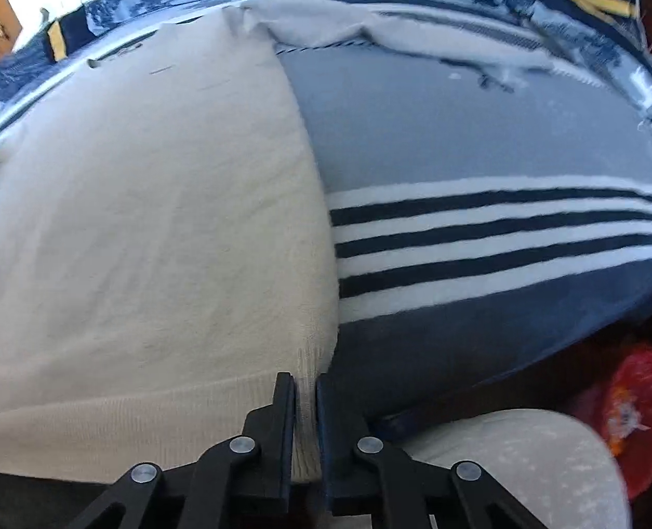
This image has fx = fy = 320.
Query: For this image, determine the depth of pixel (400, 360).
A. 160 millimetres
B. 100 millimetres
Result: A
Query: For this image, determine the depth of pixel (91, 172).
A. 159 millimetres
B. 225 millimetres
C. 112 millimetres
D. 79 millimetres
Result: B
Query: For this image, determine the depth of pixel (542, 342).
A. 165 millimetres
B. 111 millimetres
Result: A
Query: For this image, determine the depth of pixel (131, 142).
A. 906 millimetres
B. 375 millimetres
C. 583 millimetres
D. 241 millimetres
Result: D
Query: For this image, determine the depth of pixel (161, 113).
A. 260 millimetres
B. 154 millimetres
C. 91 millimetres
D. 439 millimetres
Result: A
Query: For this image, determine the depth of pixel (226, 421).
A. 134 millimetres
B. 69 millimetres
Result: A
